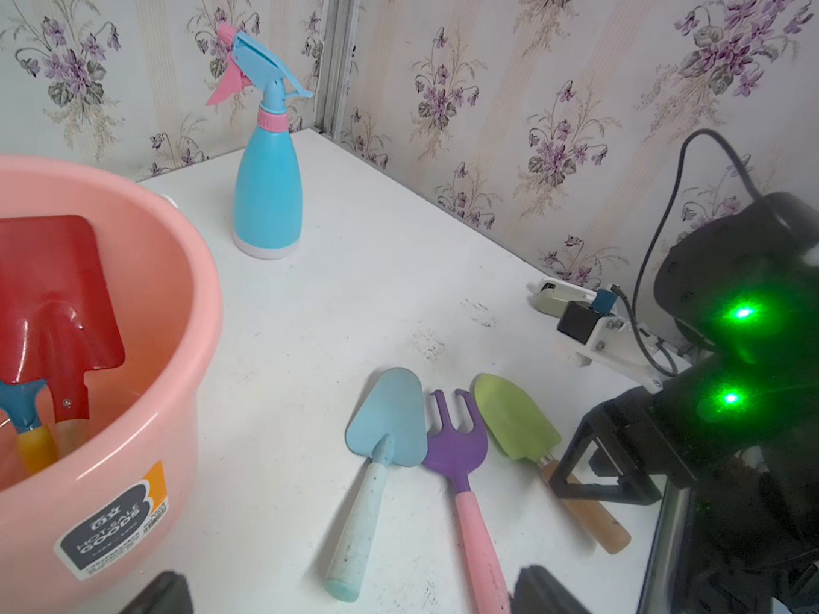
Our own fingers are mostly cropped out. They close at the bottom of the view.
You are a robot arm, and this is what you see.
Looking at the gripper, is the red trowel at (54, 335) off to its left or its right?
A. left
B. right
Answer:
A
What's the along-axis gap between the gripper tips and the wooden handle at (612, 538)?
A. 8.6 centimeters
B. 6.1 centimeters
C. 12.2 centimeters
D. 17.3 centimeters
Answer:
D
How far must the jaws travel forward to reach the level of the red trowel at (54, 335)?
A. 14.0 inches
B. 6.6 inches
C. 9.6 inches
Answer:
B
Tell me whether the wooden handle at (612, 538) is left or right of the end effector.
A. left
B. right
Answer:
B
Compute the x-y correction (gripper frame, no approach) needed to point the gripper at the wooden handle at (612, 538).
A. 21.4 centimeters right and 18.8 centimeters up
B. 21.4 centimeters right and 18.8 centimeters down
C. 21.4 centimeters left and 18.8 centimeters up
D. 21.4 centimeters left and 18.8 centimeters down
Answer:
B
